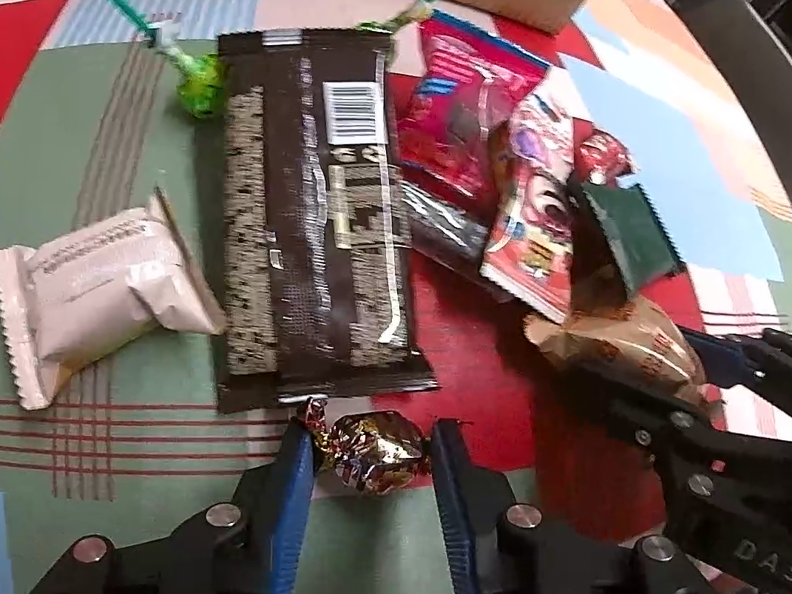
The breadth of the long dark chocolate packet at [318, 236] is about 51mm.
The distance between the lens and the long dark chocolate packet at [318, 236] is 123mm.
